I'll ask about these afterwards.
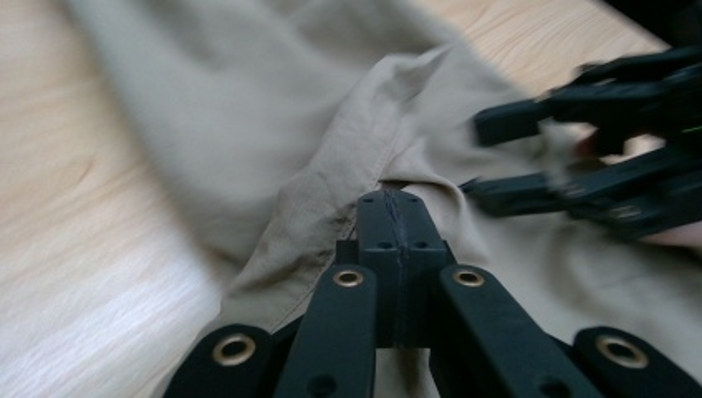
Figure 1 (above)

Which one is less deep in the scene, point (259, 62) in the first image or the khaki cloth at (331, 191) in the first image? The khaki cloth at (331, 191) in the first image.
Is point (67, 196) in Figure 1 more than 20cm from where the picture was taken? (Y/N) N.
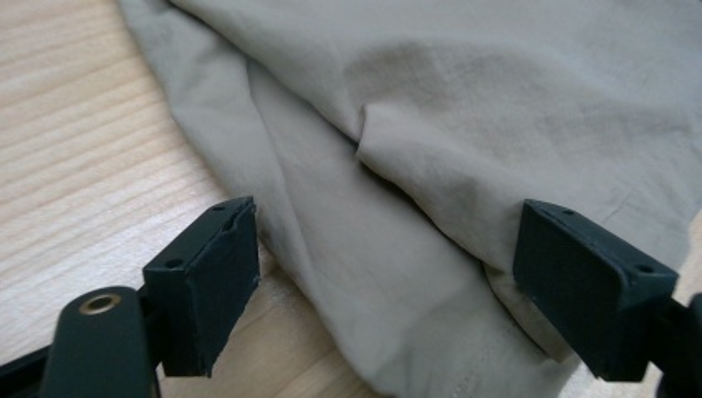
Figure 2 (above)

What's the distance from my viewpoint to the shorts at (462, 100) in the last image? 12.9cm.
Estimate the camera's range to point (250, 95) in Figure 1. 20.7cm.
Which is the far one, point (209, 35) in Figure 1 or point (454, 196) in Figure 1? Point (209, 35) in Figure 1.
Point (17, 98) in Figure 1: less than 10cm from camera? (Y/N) N.
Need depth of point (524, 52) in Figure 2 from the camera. 14.1cm.
